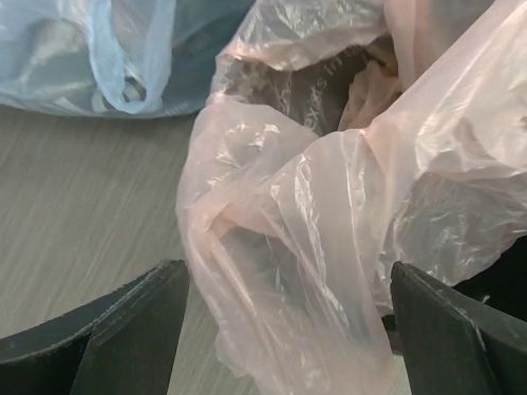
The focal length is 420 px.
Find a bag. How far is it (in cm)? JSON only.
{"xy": [300, 215], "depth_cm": 14.9}
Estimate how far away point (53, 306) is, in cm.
46.2
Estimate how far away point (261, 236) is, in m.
0.16
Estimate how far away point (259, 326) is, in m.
0.16
